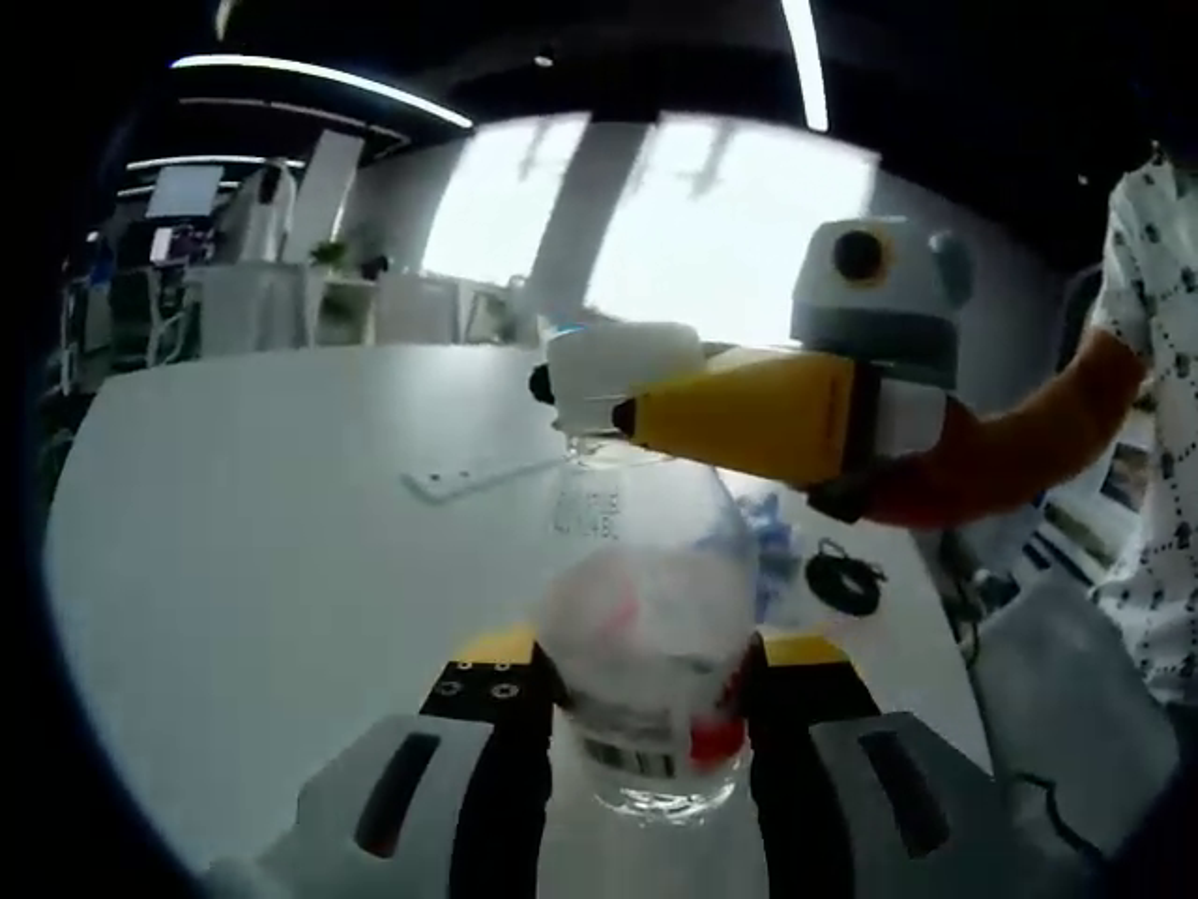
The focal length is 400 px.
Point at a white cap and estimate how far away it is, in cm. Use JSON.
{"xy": [601, 364], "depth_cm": 7.9}
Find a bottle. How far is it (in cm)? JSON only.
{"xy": [642, 618], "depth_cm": 8.0}
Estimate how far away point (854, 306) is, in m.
0.137
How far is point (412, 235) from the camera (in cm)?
331.6
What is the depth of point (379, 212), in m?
3.477
